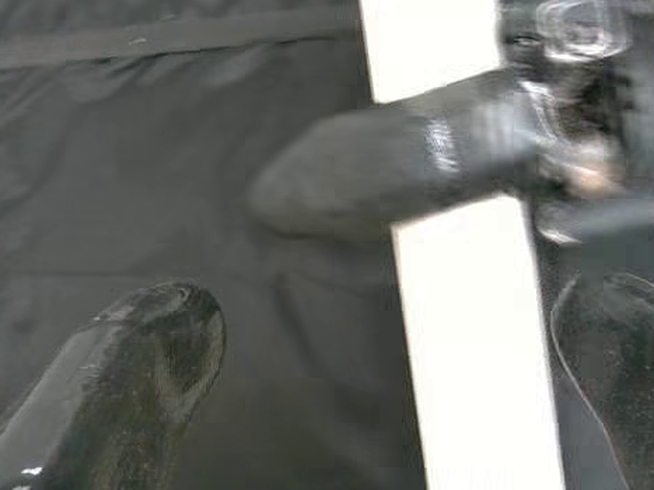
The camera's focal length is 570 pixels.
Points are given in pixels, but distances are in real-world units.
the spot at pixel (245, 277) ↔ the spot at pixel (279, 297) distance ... 2cm
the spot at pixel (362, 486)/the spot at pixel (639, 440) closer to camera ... The spot at pixel (639, 440)
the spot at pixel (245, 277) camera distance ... 24cm
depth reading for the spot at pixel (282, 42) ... 27cm
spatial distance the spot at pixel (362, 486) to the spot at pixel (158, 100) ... 20cm
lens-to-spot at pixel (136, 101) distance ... 29cm
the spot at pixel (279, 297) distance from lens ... 23cm
